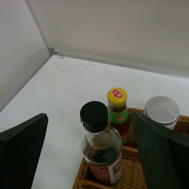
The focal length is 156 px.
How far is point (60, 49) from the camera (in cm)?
73.5
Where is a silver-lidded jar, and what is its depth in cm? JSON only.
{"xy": [162, 111], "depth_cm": 26.6}
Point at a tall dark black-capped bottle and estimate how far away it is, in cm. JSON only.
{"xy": [99, 145], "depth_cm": 20.6}
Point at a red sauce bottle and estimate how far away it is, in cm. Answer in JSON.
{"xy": [118, 113], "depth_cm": 27.3}
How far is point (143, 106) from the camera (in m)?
0.461
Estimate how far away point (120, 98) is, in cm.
25.2
